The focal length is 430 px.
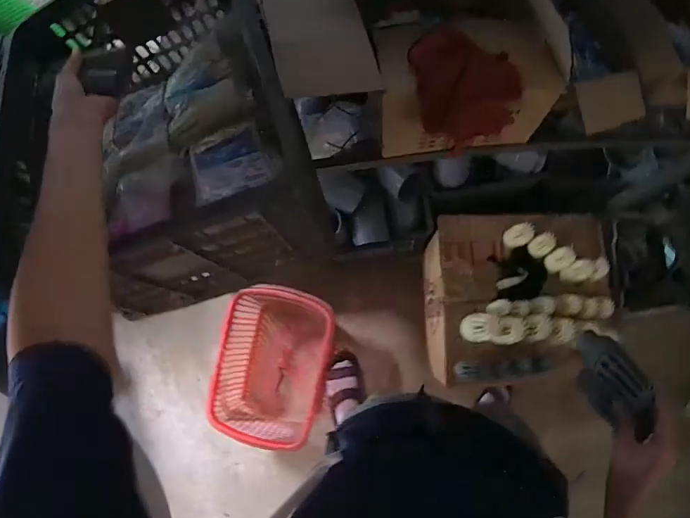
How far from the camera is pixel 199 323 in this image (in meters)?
1.44

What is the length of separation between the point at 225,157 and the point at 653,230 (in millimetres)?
1248

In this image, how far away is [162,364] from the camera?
140.1 centimetres

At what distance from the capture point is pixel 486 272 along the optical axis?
41.57 inches

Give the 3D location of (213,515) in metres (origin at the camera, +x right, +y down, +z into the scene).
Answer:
(-0.425, 0.876, 1.233)

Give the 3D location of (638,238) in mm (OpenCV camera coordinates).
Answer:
(925, -74, 1121)

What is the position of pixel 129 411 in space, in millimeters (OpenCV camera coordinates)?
(-770, 552, 1351)

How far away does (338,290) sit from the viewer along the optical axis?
147.0cm

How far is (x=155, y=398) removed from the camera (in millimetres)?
1383

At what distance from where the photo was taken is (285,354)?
1386mm

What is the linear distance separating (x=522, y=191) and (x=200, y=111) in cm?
87.3

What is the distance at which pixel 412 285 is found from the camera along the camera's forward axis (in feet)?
4.96

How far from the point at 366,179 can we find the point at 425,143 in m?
0.44

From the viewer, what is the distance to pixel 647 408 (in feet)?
1.22

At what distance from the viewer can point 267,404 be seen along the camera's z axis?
1359mm
